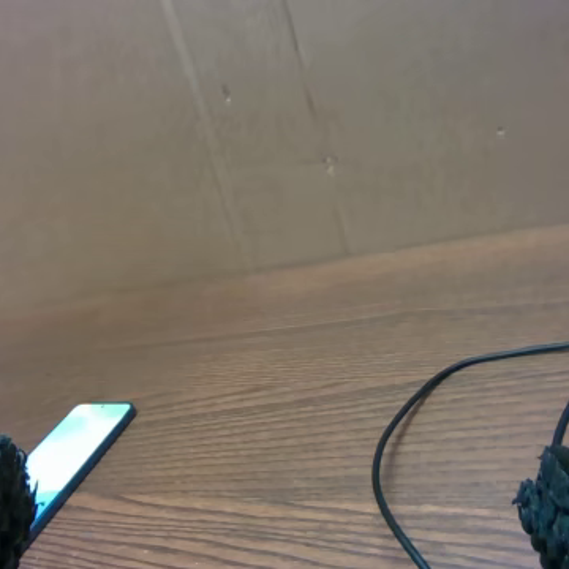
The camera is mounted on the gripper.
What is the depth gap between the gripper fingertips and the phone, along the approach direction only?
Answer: approx. 25.6 cm
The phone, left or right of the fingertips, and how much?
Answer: left: 19.1 cm
